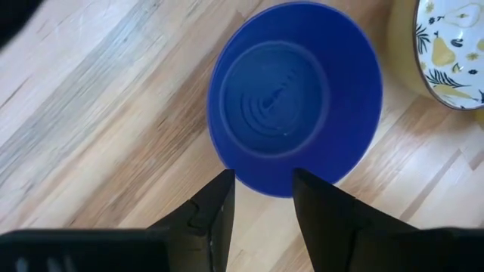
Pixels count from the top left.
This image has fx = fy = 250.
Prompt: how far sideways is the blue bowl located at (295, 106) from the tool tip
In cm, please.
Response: Best guess: 3.1 centimeters to the right.

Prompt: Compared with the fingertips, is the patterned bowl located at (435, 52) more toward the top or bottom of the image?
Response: The patterned bowl located at (435, 52) is closer to the top edge than the fingertips.

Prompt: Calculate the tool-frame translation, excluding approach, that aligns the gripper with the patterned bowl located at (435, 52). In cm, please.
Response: Move the gripper 15.8 centimeters to the right and 5.4 centimeters up.

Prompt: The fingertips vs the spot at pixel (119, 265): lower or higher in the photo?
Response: In the photo, the fingertips appear higher than the spot at pixel (119, 265).

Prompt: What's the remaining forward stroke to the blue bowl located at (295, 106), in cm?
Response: Approx. 9.9 centimeters.

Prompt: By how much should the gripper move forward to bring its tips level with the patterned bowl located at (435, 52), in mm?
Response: 129 millimeters in the pointing direction.

